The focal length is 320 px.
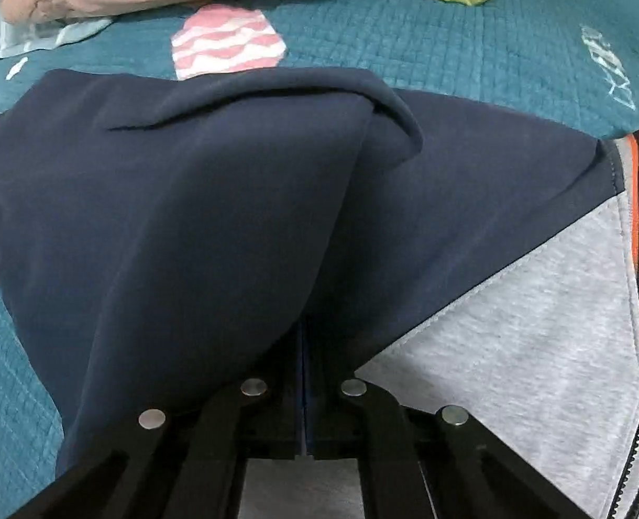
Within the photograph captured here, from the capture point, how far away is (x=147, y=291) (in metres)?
0.08

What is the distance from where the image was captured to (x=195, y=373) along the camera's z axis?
0.276 feet

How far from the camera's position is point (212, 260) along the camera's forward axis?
91mm

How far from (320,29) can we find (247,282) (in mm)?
176

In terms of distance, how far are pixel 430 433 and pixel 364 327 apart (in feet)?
0.16

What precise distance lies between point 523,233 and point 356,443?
0.11 m

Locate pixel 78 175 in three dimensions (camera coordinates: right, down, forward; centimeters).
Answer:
(-13.6, -4.7, 14.0)

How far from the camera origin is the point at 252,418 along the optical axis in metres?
0.07

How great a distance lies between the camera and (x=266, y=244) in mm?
97

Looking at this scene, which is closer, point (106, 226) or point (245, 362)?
point (245, 362)

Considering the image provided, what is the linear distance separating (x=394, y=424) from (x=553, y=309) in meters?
0.09

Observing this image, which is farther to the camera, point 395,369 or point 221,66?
point 221,66

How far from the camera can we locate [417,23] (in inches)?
6.58

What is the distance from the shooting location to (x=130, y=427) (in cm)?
6.0

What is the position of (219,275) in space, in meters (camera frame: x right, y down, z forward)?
(-0.029, 0.005, 0.091)

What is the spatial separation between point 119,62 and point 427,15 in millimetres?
244

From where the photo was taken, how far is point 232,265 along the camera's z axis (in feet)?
0.30

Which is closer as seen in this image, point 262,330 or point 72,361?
point 262,330

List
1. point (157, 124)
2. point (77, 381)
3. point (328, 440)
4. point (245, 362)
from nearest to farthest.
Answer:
point (328, 440)
point (245, 362)
point (77, 381)
point (157, 124)

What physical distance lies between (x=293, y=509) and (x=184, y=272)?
0.09 m

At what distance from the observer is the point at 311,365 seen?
0.302 feet

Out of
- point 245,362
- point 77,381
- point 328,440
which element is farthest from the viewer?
point 77,381

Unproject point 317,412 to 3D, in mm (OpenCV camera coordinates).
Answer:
(0, 39, 75)
